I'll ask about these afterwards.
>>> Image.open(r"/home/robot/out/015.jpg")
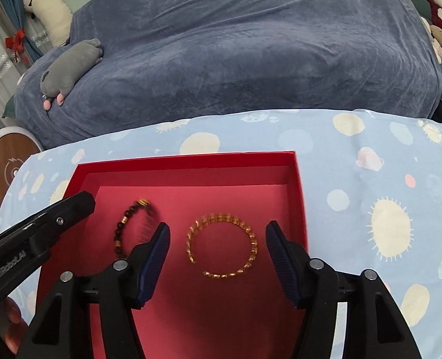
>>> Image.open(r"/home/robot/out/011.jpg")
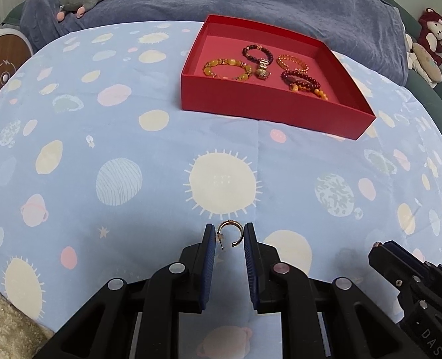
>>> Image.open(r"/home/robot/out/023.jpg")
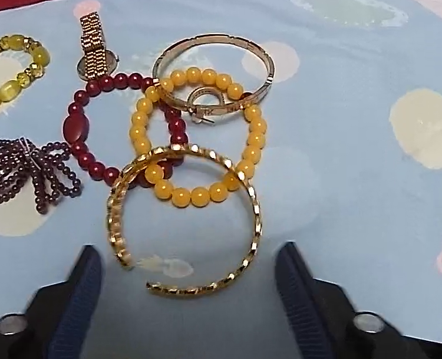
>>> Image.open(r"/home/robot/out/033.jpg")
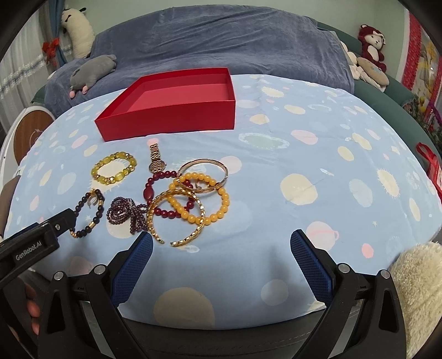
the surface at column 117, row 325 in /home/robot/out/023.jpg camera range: 0.125 metres
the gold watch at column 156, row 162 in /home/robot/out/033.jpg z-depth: 0.211 metres
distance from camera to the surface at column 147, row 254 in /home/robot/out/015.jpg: 0.079 metres
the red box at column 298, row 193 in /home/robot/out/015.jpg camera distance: 0.131 metres
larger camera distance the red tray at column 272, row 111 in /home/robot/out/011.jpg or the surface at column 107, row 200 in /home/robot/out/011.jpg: the red tray at column 272, row 111 in /home/robot/out/011.jpg
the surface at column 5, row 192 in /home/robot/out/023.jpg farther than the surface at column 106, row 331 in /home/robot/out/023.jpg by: 0.027 metres
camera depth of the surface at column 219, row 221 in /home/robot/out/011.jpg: 0.165 metres
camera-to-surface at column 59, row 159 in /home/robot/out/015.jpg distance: 0.307 metres
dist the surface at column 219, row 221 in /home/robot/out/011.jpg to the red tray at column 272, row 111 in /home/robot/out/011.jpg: 0.133 metres
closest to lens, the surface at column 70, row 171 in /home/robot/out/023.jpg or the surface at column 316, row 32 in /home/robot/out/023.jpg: the surface at column 70, row 171 in /home/robot/out/023.jpg
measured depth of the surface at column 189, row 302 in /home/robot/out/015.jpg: 0.142 metres
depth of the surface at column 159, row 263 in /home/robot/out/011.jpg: 0.142 metres
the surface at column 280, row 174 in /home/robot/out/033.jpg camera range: 0.200 metres
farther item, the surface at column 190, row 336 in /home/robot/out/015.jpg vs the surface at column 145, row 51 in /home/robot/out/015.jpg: the surface at column 145, row 51 in /home/robot/out/015.jpg
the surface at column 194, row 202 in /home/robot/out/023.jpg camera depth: 0.144 metres
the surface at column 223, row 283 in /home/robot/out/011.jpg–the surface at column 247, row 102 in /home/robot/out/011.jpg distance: 0.175 metres
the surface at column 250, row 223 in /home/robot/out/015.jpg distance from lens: 0.172 metres
